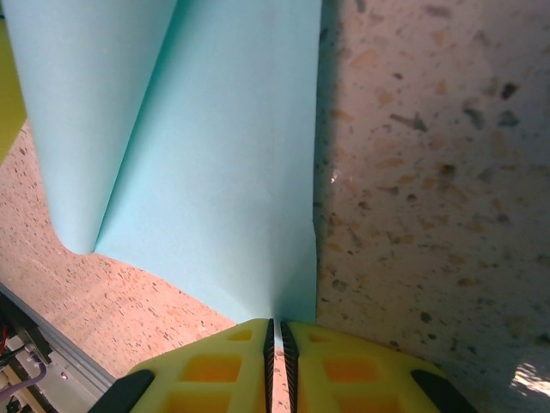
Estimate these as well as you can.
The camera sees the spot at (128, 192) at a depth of 10 cm.
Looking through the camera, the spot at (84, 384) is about 35 cm away.
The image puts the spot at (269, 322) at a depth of 9 cm.
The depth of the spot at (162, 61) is 7 cm.
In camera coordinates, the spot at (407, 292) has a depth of 6 cm.
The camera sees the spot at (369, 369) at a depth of 7 cm.
